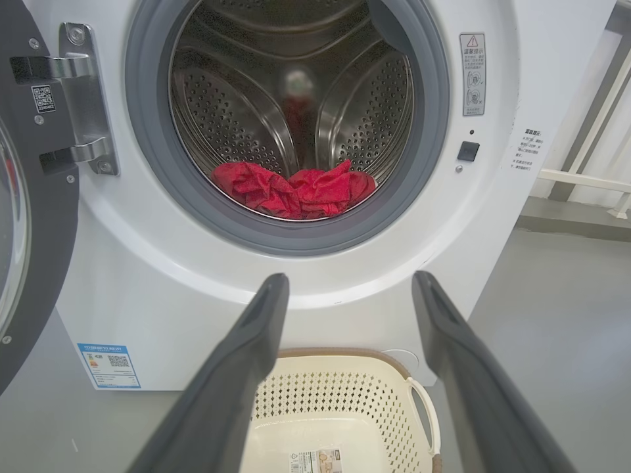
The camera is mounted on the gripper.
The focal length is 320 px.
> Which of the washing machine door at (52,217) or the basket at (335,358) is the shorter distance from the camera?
I'd say the washing machine door.
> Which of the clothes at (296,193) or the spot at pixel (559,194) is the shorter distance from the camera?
I'd say the clothes at (296,193).
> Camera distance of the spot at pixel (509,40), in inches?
Roughly 11.3 in.
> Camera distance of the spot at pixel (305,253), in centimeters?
The depth is 43.1 cm.
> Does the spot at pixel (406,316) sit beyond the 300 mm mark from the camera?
yes
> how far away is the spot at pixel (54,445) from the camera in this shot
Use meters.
Around 0.429 m.
